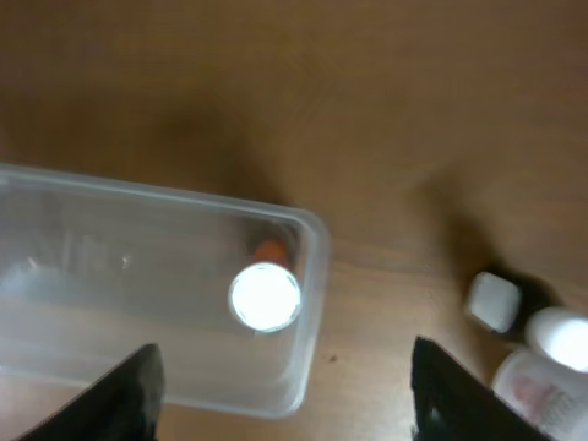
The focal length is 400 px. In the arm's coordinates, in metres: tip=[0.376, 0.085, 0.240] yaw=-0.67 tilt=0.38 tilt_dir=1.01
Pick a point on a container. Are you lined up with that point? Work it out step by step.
Container: pixel (56, 268)
Going straight down, the gripper lands at: (282, 278)
Error right in the picture ≈ -0.206 m
Error up in the picture ≈ -0.023 m, after correcting for the viewing angle (in raw pixels, the point is above the landing spot)
Picture right, in the arm's axes = (cos(yaw), sin(yaw)) = (cos(-0.67), sin(-0.67)) = (0.784, -0.621)
Picture up, in the arm's axes = (-sin(yaw), cos(yaw)) = (0.621, 0.784)
Move = error right × picture right + error up × picture up = -0.206 × (0.784, -0.621) + (-0.023) × (0.621, 0.784) = (-0.176, 0.110) m
New position = tip + move = (0.376, 0.085) + (-0.176, 0.110) = (0.200, 0.195) m
Distance to move = √((-0.176)² + 0.110²) = 0.208 m
Lined up (within 0.02 m)? 0.208 ≥ 0.02, so no
